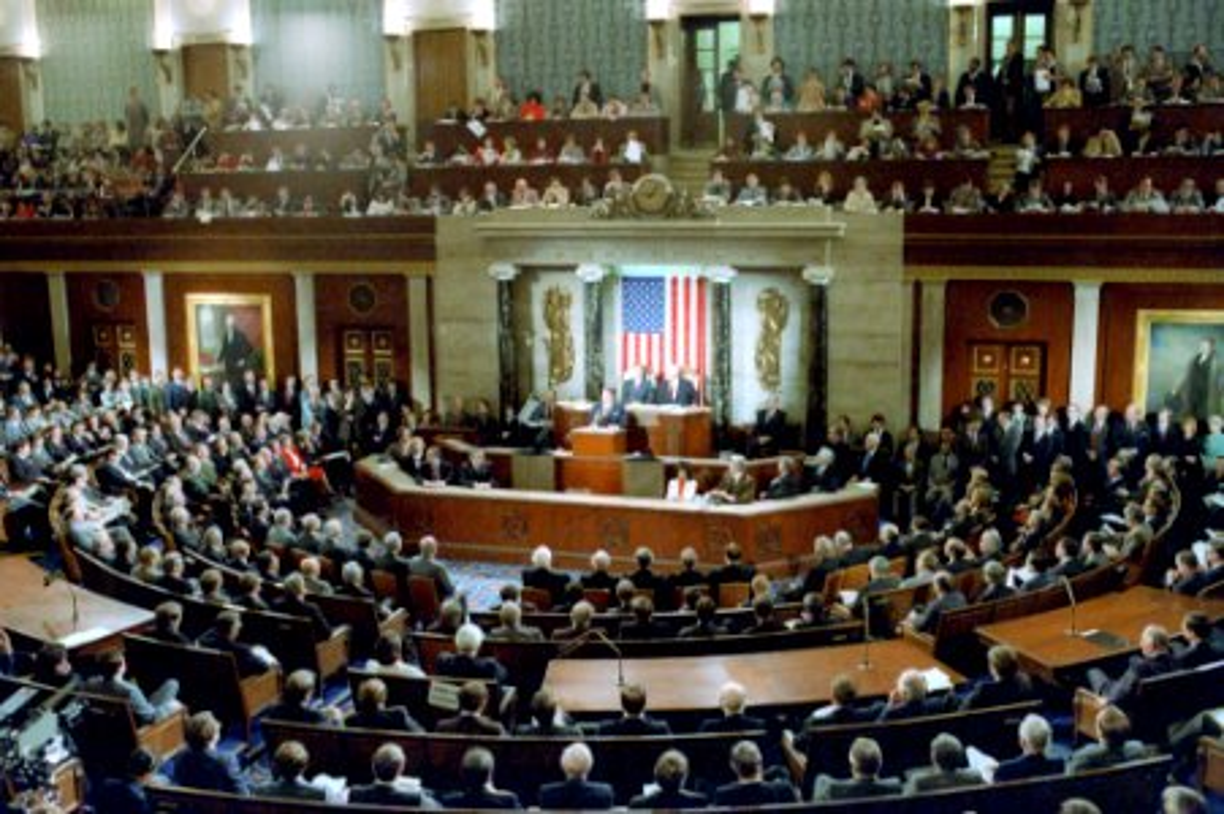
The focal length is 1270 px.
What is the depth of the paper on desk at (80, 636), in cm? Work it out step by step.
Endpoints: (58, 643), (106, 628)
Physical size ~ 37.4 cm
Apparent size = sqrt((106 - 58)**2 + (643 - 628)**2) = 50 px
Depth = focal length * physical size / apparent size = 1270 * 37.4 / 50 = 950.0 cm
